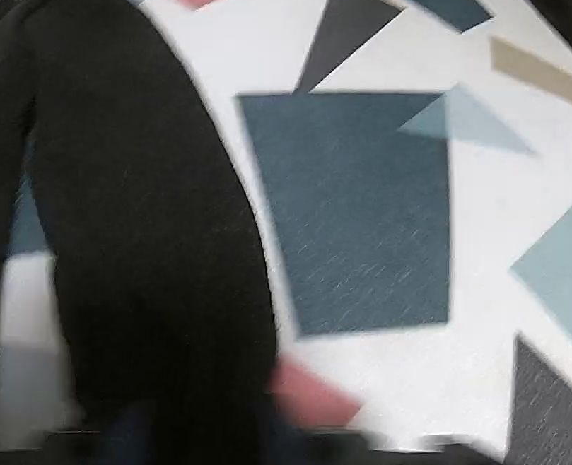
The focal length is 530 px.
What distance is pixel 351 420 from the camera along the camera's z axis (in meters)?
0.162

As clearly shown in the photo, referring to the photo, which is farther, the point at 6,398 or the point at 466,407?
the point at 466,407

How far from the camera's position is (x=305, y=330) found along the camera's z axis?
0.181 metres

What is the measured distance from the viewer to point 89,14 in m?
0.265

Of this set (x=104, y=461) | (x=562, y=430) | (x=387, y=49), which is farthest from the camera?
(x=387, y=49)

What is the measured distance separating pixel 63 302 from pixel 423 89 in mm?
216

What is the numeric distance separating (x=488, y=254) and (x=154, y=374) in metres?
0.146

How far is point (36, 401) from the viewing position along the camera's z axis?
0.139 meters

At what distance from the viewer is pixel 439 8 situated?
13.63 inches

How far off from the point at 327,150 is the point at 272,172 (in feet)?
0.098

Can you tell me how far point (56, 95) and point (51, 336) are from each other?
12.1cm

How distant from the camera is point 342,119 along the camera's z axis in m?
0.253

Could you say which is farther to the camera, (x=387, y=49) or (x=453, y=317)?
(x=387, y=49)

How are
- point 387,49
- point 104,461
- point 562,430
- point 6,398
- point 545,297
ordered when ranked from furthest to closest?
point 387,49 → point 545,297 → point 562,430 → point 6,398 → point 104,461

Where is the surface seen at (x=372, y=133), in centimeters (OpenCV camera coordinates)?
(4.2, -4.8, 24.9)

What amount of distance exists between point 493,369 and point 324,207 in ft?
0.304

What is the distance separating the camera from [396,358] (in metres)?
0.178

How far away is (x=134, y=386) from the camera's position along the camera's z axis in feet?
0.444

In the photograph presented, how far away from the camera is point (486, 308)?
0.195 metres

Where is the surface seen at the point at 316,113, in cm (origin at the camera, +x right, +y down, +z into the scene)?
(1.6, -5.8, 25.5)

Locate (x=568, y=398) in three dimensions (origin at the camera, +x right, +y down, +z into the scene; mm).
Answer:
(111, 59, 174)

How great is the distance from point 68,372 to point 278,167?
0.126 m
